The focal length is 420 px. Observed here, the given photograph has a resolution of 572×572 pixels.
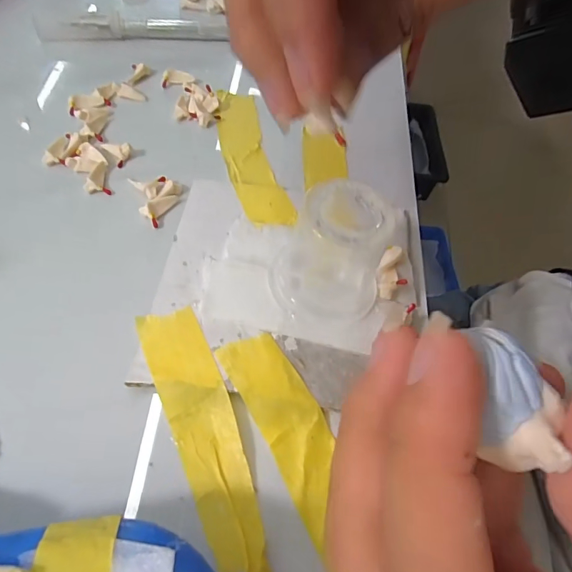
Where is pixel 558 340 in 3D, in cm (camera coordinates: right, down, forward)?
(17.6, 3.8, 29.0)

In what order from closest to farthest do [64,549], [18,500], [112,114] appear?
[64,549], [18,500], [112,114]

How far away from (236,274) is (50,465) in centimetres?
8.4

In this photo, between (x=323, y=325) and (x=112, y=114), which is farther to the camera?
(x=112, y=114)

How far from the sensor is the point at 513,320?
31.9cm

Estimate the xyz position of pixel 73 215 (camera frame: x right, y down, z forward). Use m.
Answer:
(-0.087, -0.028, 0.166)

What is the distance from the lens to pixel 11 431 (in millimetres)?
115

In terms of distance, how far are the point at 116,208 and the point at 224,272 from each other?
0.06 metres

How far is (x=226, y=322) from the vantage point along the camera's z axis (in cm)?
14.0

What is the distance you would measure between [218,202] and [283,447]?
10.1cm

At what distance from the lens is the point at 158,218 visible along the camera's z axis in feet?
0.55

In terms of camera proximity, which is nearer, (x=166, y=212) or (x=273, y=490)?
(x=273, y=490)

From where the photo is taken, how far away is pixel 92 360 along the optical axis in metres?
0.13

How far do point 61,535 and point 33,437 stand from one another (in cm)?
4.7

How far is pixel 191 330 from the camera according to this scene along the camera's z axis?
13.7 centimetres

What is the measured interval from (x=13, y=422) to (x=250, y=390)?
7.3 cm

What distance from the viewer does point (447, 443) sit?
6.5 centimetres

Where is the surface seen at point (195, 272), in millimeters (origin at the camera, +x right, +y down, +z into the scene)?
(-34, -4, 152)

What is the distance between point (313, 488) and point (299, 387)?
30mm

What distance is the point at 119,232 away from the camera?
0.536 feet

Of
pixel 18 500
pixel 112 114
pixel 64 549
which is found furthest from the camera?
pixel 112 114

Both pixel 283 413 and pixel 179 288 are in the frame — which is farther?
pixel 179 288

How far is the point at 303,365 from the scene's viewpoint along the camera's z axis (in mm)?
136
